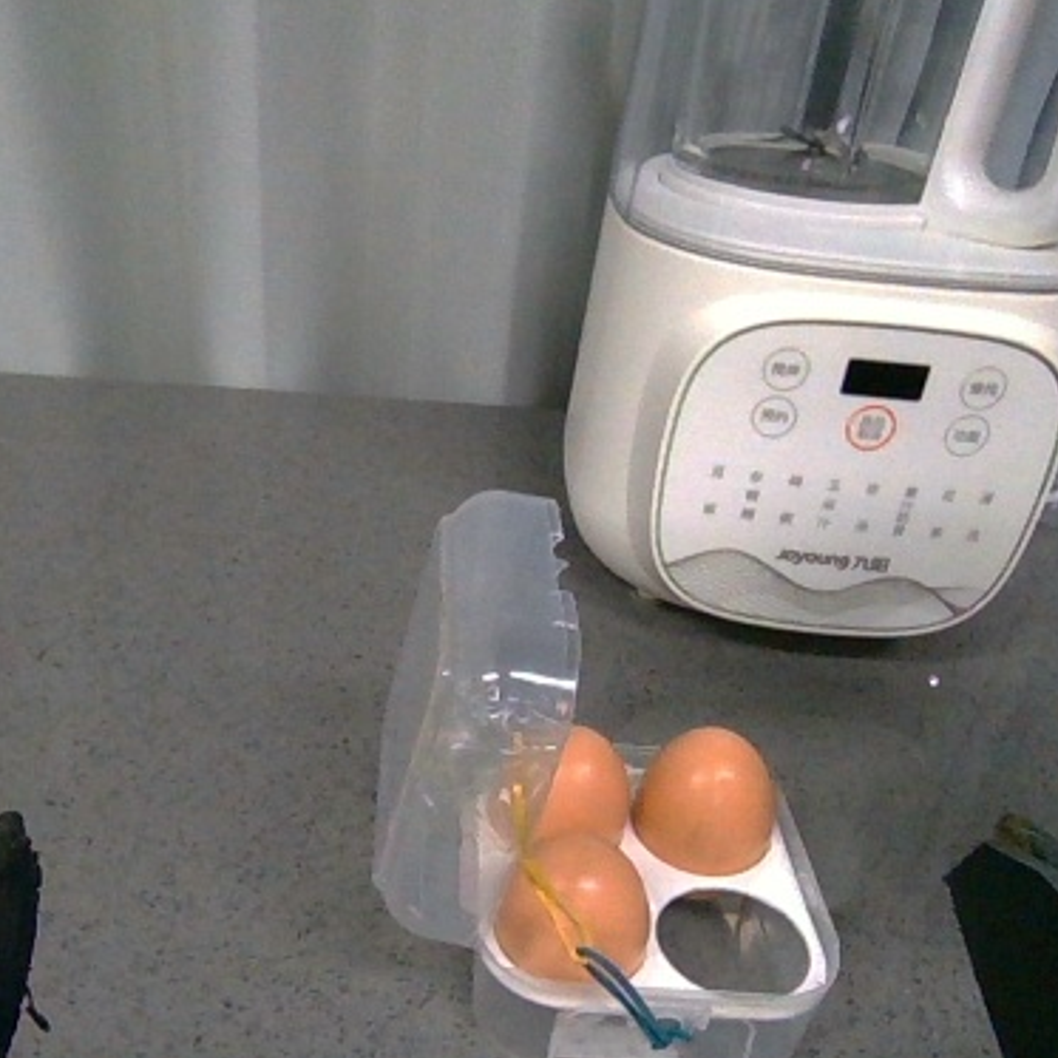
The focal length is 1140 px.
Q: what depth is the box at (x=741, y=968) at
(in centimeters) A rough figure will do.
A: 31 cm from the camera.
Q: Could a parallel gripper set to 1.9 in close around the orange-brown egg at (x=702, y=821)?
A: Yes
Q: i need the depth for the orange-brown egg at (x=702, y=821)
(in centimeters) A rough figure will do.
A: I'd say 33 cm.
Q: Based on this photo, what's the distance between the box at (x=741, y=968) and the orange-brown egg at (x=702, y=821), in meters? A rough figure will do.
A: 0.04 m or so.
